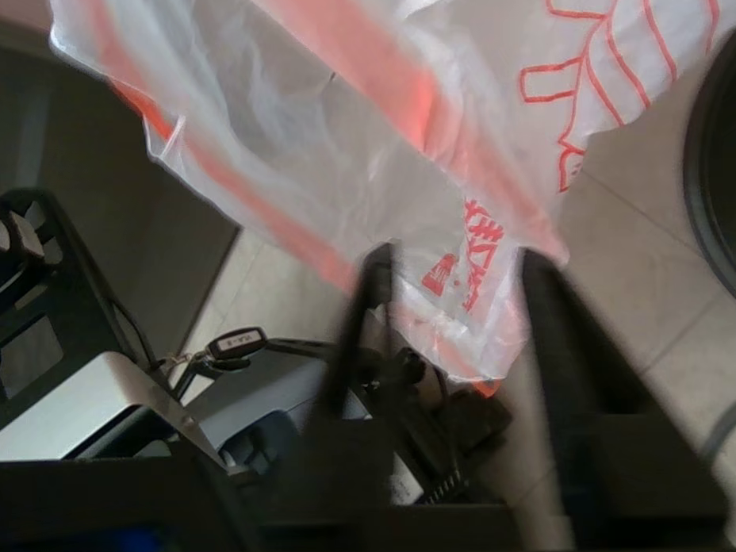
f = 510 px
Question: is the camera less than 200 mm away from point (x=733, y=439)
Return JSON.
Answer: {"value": false}

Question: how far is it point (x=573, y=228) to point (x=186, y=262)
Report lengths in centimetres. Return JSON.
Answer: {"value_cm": 70}

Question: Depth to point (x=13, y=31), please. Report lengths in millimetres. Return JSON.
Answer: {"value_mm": 552}

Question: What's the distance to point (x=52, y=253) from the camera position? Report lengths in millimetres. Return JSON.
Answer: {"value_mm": 486}

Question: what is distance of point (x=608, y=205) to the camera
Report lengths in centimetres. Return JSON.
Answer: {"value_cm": 57}

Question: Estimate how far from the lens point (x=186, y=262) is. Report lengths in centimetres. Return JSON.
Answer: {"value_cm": 99}

